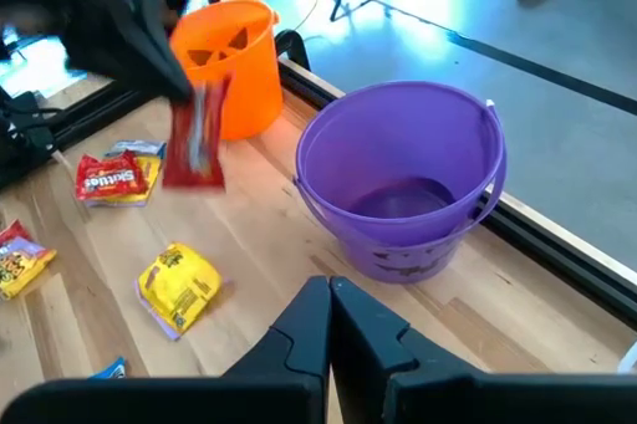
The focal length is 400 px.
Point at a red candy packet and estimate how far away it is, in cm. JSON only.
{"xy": [193, 169], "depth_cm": 26.2}
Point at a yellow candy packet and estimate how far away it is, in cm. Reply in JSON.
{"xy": [179, 281], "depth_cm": 38.4}
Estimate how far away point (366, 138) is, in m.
0.348
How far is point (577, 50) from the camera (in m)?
1.728
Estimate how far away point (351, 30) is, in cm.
224.7
